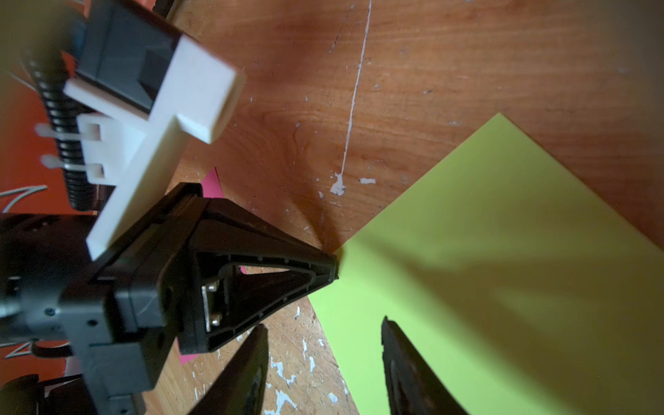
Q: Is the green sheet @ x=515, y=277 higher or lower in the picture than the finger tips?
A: In the picture, the green sheet @ x=515, y=277 appears higher than the finger tips.
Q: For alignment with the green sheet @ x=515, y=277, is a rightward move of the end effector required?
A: Yes
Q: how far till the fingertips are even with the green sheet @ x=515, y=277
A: 1.4cm along the approach axis.
